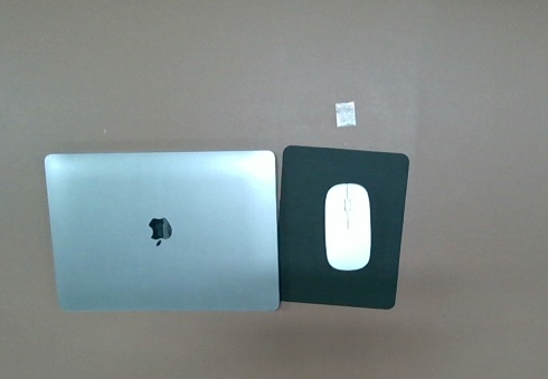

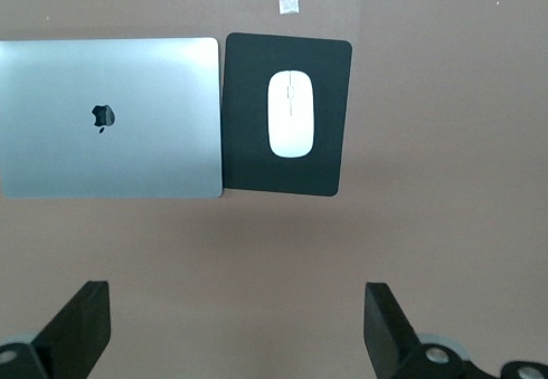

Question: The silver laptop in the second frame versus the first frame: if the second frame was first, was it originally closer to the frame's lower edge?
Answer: No.

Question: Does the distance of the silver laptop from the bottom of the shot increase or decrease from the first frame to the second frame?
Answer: Increase.

